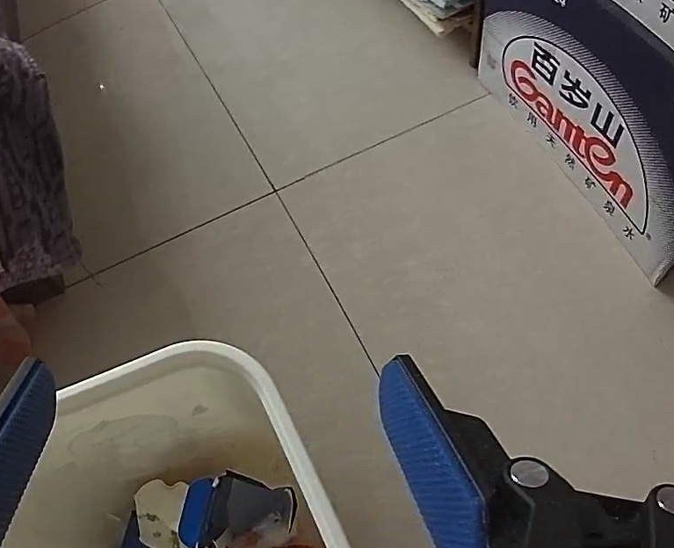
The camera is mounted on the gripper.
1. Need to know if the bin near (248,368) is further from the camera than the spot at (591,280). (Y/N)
N
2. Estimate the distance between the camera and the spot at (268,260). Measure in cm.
58.7
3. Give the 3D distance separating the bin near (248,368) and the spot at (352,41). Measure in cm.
62.5
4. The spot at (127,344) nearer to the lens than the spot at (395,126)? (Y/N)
Y
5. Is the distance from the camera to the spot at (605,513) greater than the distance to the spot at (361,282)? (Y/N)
N
